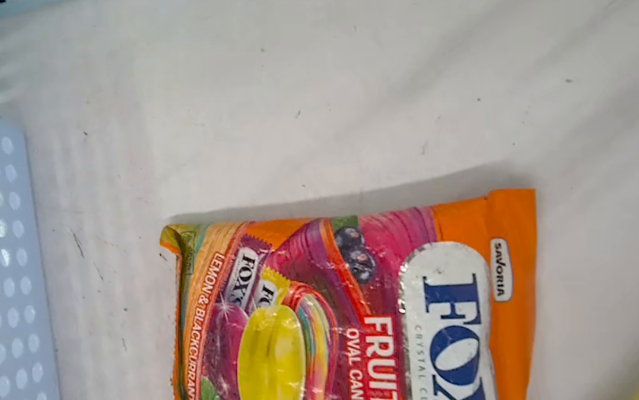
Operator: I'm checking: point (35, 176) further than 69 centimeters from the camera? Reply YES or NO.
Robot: NO
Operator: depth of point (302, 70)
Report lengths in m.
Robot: About 0.275 meters
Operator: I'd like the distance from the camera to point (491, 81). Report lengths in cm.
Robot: About 26.7 centimeters
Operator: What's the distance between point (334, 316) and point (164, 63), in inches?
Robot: About 5.9 inches
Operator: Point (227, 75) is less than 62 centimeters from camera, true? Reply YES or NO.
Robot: YES
